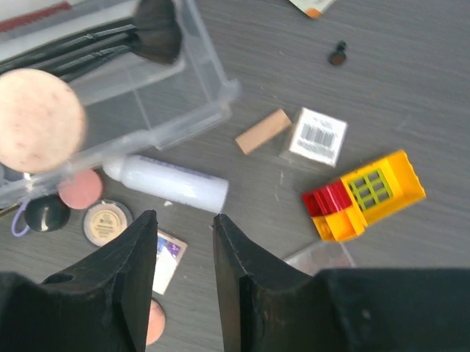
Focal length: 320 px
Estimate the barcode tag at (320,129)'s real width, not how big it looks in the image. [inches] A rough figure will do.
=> 2in, roughly.
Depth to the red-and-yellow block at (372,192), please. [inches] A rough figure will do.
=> I'd estimate 16in.
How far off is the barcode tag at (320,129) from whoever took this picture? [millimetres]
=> I'd say 383mm.
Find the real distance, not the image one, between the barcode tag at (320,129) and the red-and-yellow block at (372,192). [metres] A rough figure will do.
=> About 0.12m, straight-line.
